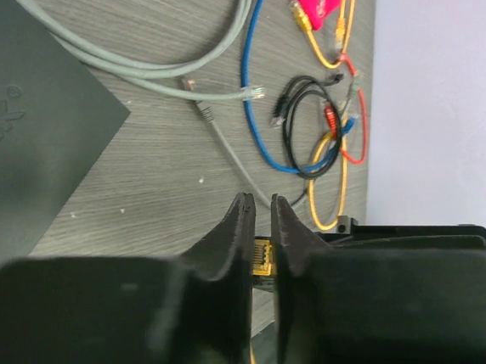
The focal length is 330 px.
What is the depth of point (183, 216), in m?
0.287
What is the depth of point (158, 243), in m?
0.266
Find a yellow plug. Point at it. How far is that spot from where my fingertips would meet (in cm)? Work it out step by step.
Where the fingertips would meet: at (261, 203), depth ≈ 14.9 cm
Yellow plug: at (301, 18), depth ≈ 42.2 cm
Forward = object depth - fingertip depth = 42.2 - 14.9 = 27.3 cm
Right of the fingertips ≈ 4.4 cm
Down from the fingertips ≈ -20.1 cm
Distance = √(forward² + right² + down²) = √(27.3² + 4.4² + (-20.1)²) = 34.2 cm
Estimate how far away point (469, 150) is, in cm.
65.8
